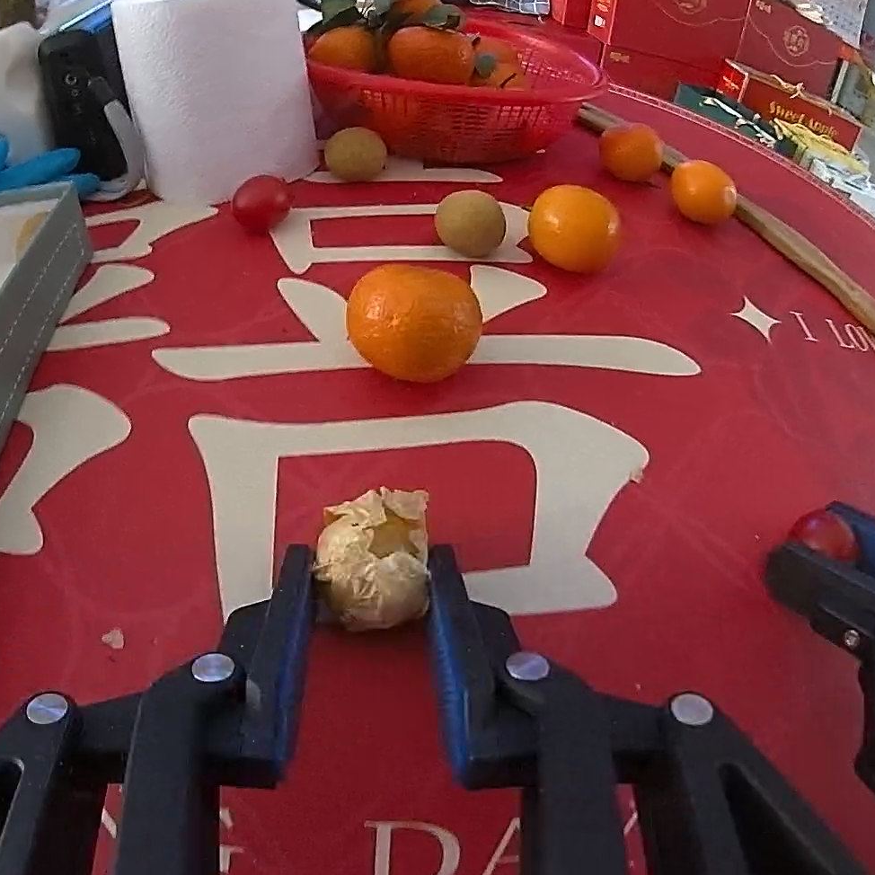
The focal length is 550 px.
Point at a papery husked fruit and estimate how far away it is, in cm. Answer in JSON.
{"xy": [375, 567], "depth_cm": 10.7}
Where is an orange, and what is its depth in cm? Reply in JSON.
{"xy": [575, 229], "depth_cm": 18.1}
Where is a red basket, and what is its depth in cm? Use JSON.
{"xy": [451, 110], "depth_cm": 20.8}
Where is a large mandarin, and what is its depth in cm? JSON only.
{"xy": [415, 321], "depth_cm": 14.3}
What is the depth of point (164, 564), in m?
0.130
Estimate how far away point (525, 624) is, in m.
0.122
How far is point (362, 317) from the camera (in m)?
0.147
